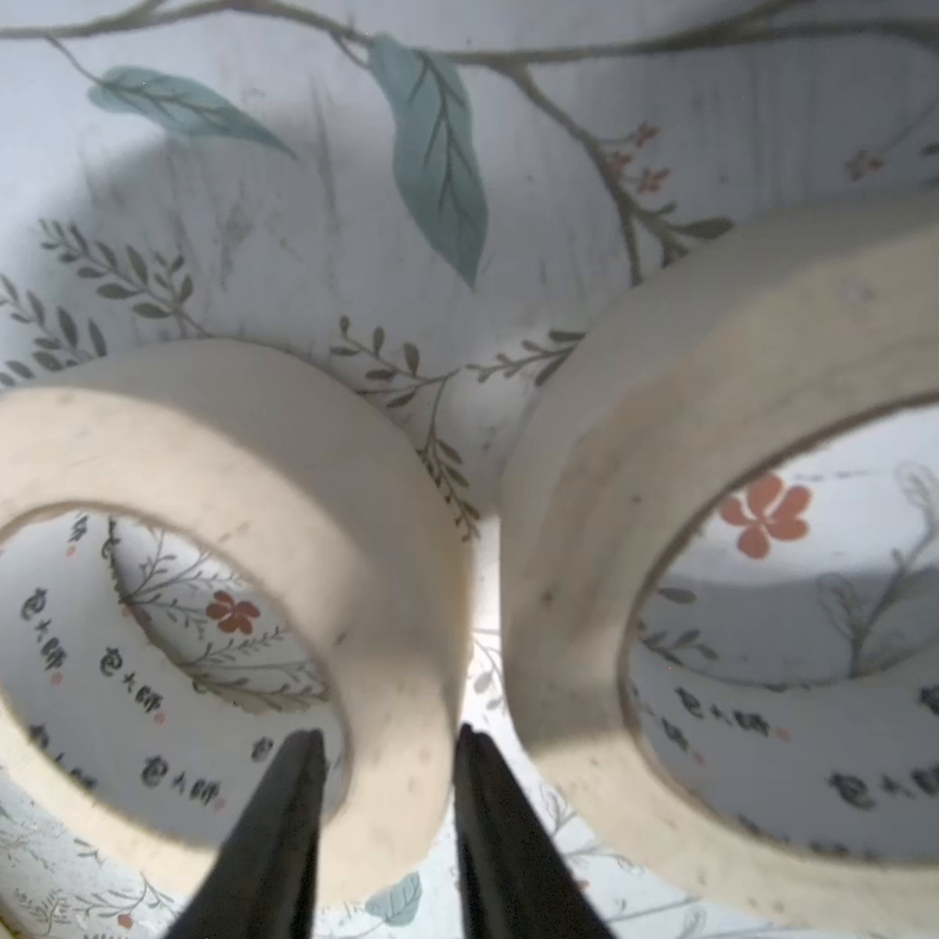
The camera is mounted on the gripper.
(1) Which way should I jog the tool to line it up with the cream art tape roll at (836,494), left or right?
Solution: right
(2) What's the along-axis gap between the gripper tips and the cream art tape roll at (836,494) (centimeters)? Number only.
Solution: 2.6
